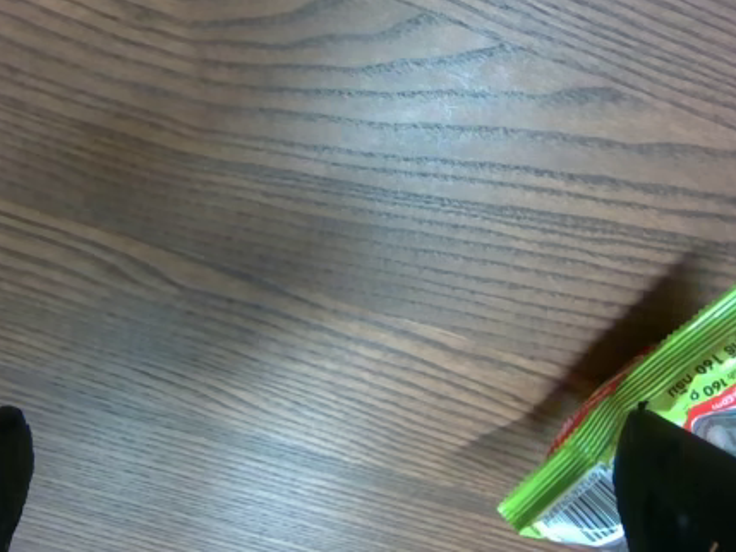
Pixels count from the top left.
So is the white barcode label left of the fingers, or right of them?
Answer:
right
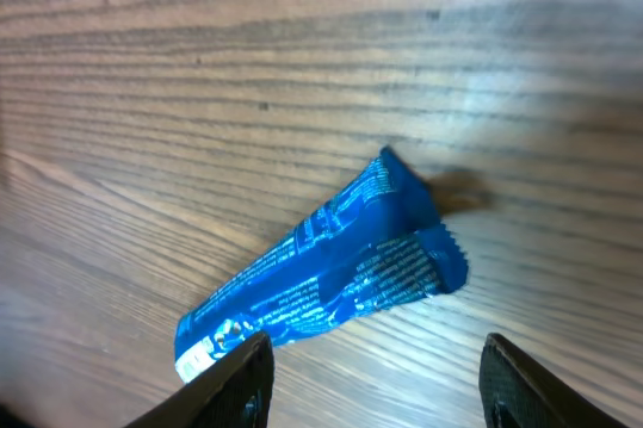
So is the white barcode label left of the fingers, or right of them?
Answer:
left
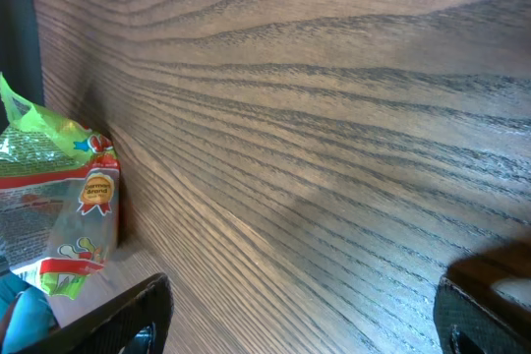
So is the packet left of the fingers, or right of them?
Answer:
left
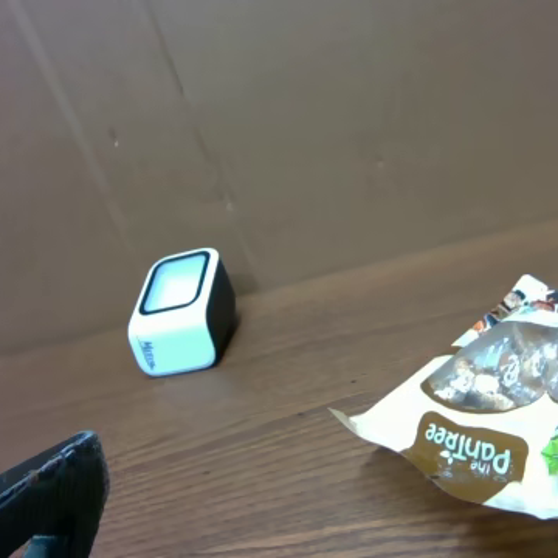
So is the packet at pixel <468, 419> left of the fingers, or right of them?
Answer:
right
